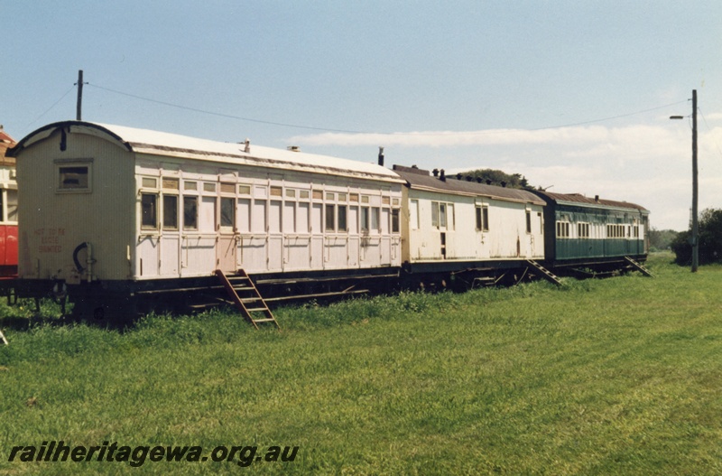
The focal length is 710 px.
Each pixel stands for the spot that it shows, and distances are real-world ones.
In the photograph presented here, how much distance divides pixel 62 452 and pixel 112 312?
824cm

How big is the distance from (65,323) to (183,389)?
6984 mm

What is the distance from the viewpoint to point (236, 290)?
50.3 feet

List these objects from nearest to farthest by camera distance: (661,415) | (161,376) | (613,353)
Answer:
(661,415)
(161,376)
(613,353)

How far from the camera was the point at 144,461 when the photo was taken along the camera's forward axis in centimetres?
578

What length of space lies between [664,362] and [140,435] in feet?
24.4

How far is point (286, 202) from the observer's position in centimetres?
1698

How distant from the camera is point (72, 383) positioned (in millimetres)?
8695

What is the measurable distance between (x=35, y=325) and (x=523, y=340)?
8.99 m

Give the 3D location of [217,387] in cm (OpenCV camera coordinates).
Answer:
(-173, 180, 847)

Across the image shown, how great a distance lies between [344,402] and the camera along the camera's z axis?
776 cm

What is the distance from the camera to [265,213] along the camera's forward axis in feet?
53.7

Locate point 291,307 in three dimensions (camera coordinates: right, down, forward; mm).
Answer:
(-1676, 1666, 16906)

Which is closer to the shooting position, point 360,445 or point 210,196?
point 360,445

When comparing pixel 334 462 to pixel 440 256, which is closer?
pixel 334 462

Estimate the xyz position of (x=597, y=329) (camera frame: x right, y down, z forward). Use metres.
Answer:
(4.69, 1.81, 13.98)

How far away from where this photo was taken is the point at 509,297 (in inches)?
893

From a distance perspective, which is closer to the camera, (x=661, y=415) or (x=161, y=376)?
(x=661, y=415)

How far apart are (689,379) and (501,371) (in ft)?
7.67

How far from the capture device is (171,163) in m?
14.2

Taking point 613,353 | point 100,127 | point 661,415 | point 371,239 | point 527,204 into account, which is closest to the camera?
point 661,415

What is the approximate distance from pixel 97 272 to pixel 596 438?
10.5 m

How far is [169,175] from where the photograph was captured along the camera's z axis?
46.5 feet
